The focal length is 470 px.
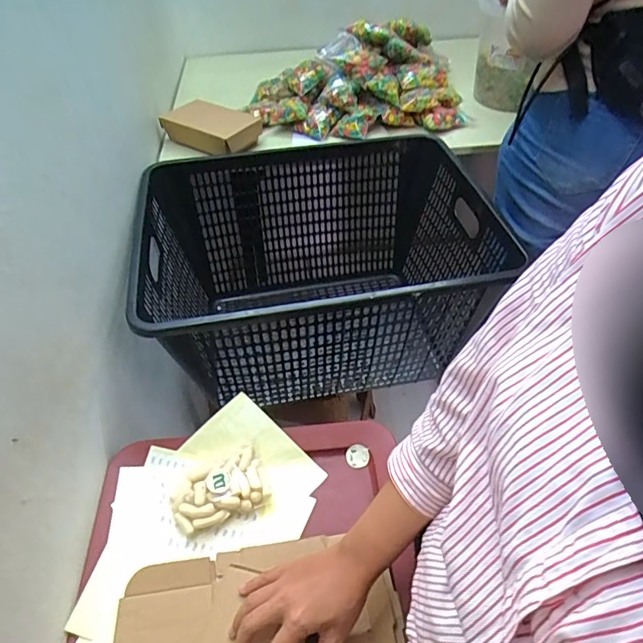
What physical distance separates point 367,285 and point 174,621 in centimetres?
77.6

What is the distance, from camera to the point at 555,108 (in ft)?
2.376

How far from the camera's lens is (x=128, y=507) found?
1.864 ft

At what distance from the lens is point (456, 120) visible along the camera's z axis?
0.982 metres

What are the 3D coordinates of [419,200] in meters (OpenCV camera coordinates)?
(0.212, -0.262, 1.012)

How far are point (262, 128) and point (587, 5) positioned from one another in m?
0.587

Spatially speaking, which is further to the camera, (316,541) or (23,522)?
(316,541)

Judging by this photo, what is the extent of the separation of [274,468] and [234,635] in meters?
0.186

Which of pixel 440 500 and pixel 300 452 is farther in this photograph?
pixel 300 452

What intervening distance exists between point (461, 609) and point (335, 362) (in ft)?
1.465

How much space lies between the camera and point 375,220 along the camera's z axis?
1022mm

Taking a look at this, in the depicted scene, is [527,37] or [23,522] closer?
[23,522]

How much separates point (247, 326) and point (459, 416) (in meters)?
0.322

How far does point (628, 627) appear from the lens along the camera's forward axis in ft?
0.549

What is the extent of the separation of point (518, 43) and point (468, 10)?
85.2 centimetres

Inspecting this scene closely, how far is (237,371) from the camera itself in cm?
71.2

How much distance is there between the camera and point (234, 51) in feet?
4.267

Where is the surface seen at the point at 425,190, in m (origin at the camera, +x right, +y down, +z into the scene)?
(0.225, -0.283, 1.005)

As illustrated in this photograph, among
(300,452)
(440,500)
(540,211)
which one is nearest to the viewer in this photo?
(440,500)

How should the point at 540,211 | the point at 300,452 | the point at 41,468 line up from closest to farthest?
1. the point at 41,468
2. the point at 300,452
3. the point at 540,211

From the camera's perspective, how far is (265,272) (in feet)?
3.458

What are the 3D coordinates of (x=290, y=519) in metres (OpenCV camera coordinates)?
(-0.037, 0.237, 0.559)

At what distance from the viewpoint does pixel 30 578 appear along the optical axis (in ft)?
1.402
